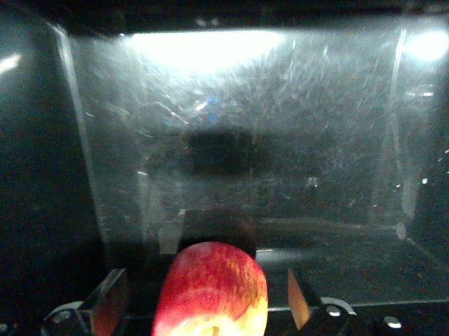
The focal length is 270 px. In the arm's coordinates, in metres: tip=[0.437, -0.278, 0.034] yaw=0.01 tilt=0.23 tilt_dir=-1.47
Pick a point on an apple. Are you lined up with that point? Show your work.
Apple: at (214, 295)
Where the gripper would land: (209, 273)
Offset right in the image: about 0.003 m
Offset up in the image: about 0.002 m
Image right, in the arm's axes = (cos(yaw), sin(yaw)) = (cos(0.01), sin(0.01)) = (1.000, 0.010)
Image up, in the arm's axes = (-sin(yaw), cos(yaw)) = (-0.010, 1.000)
Move = offset right * image right + offset up * image up = 0.003 * (1.000, 0.010) + 0.002 * (-0.010, 1.000) = (0.003, 0.002) m
Goal = tip + move = (0.437, -0.278) + (0.003, 0.002) = (0.440, -0.276) m
Distance to move = sqrt(0.003^2 + 0.002^2) = 0.004 m
Lined up (within 0.02 m)? 0.004 < 0.02, so yes
